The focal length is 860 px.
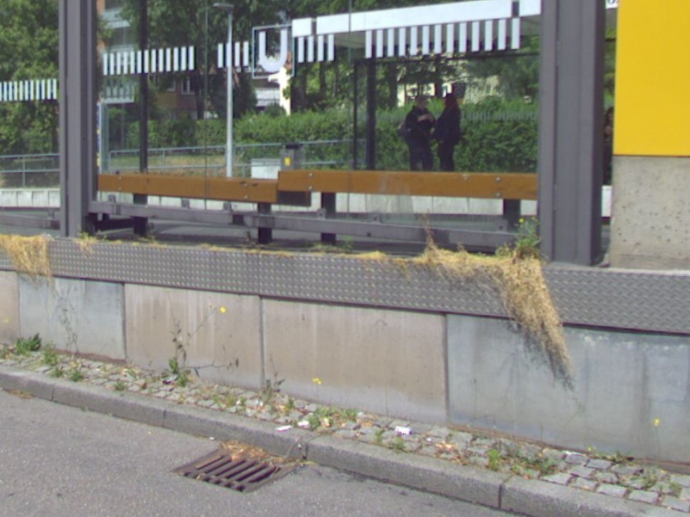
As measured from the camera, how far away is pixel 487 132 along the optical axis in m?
25.9

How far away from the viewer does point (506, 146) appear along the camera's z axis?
1010 inches

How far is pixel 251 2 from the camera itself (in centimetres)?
3447

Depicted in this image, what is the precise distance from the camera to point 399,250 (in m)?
5.14

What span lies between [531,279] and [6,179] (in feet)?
119

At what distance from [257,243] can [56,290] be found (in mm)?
1738

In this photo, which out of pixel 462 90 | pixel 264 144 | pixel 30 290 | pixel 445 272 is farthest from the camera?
pixel 264 144

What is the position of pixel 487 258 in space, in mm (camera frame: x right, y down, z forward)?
(700, -13, 4615)

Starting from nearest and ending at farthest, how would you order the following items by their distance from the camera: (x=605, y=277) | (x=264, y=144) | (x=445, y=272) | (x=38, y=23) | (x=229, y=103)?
(x=605, y=277), (x=445, y=272), (x=229, y=103), (x=264, y=144), (x=38, y=23)

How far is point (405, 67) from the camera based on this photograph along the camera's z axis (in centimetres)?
3865

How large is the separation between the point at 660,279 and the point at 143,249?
3.15m

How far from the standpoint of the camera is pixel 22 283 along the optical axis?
6.50 meters

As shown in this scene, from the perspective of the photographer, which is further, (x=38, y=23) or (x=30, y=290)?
(x=38, y=23)

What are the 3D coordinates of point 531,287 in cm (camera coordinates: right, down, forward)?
(87, 12, 446)

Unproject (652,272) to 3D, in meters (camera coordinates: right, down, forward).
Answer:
(1.33, 0.04, 4.19)

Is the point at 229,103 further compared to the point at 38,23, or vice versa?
the point at 38,23

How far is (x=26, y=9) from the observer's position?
33.5m

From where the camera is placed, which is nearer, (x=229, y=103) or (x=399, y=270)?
(x=399, y=270)

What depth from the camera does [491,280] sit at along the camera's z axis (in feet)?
15.0

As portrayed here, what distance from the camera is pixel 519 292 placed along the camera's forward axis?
4.46 m

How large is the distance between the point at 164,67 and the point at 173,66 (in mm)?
94

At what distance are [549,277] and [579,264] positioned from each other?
0.16m

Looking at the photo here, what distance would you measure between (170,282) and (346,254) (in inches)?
52.1
